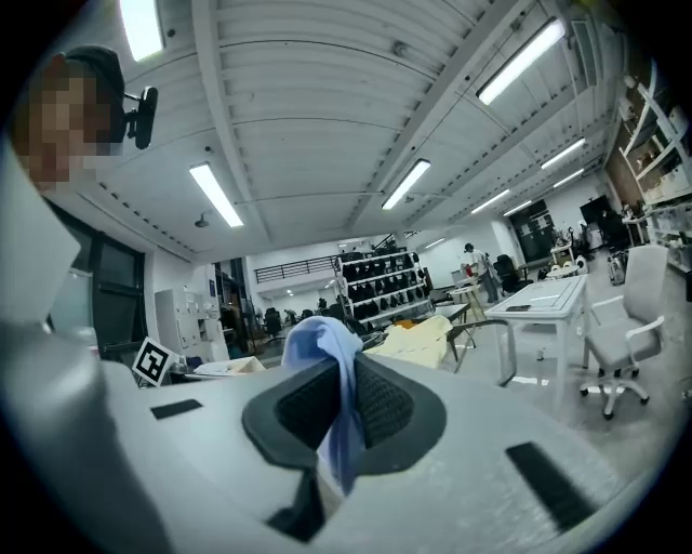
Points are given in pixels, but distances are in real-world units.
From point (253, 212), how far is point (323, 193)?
117.9cm

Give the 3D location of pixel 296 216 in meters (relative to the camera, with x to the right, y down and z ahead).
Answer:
(-1.019, -1.069, 3.076)

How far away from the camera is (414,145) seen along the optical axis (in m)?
1.87

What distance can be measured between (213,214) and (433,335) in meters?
3.23

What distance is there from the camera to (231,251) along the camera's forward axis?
3.25m

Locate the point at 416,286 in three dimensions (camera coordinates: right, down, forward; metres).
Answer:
(1.654, 0.379, 3.706)

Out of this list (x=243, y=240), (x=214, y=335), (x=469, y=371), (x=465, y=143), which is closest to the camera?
(x=469, y=371)

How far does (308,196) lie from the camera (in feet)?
8.31

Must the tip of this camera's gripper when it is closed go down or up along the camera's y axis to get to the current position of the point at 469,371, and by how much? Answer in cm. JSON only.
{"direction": "down", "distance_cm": 108.5}

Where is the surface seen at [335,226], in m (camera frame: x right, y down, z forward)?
(-0.305, -1.103, 3.998)

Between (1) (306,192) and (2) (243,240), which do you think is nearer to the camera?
(1) (306,192)

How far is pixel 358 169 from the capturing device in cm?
221.0

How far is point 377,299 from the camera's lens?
11.008 ft

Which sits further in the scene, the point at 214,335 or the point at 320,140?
the point at 214,335

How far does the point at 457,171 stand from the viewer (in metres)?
2.58

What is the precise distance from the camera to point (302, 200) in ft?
8.62

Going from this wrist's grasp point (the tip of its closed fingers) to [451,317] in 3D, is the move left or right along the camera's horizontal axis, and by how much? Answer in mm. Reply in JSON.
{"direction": "right", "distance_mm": 1210}

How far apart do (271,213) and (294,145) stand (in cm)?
145.6

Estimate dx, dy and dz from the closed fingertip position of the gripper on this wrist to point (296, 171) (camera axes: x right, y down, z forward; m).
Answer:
(-0.685, -1.395, 1.844)

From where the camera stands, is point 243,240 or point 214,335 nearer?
point 214,335

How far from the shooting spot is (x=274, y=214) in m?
2.76

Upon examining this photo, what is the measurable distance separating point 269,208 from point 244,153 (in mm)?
1177

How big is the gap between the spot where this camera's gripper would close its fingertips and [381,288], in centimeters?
346.4

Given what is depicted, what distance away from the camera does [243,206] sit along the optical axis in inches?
89.22

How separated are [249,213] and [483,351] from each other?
416.7 cm

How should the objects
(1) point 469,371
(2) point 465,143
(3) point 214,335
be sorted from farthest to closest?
(3) point 214,335 > (2) point 465,143 > (1) point 469,371

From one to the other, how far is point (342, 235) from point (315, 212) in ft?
3.56
